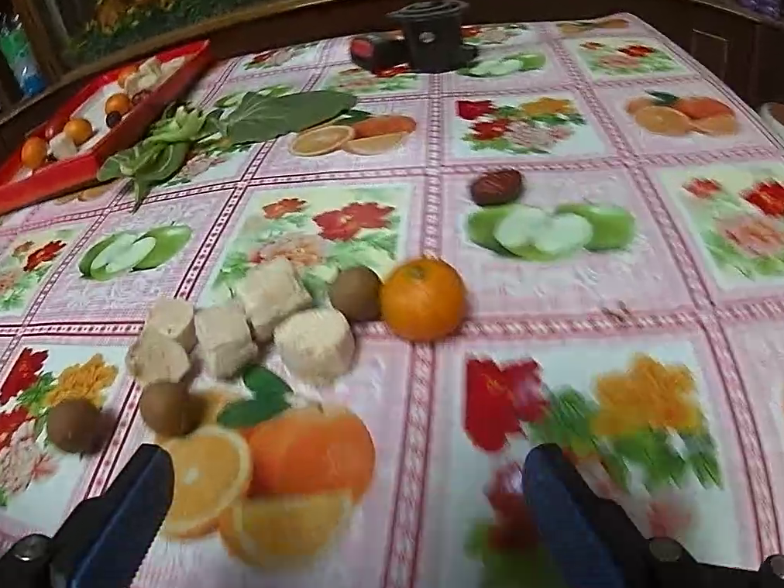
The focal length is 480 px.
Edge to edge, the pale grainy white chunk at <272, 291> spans 1.0 inches.
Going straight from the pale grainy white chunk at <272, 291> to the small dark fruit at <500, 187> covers 5.0 inches.
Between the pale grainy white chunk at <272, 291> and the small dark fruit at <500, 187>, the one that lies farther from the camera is the small dark fruit.
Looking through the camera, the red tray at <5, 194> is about 14.9 inches away.
